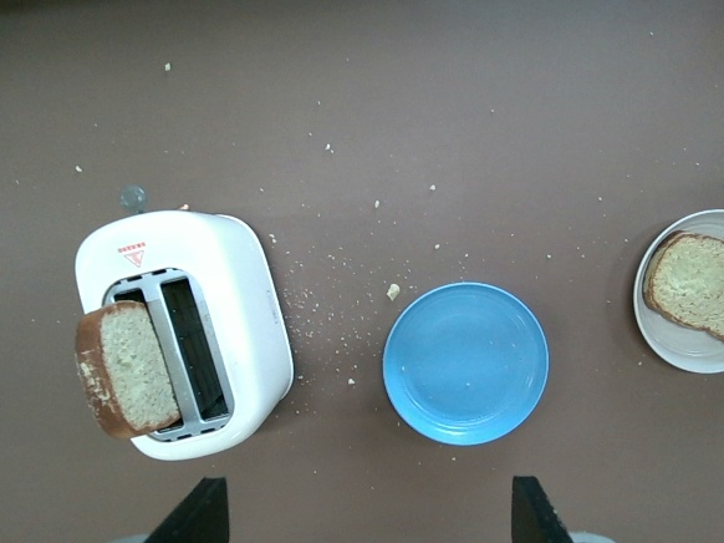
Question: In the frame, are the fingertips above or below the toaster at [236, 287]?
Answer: Below.

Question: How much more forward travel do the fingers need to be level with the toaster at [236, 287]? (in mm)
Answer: 275 mm.

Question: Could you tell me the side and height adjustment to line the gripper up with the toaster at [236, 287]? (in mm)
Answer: Left: 139 mm, up: 54 mm.

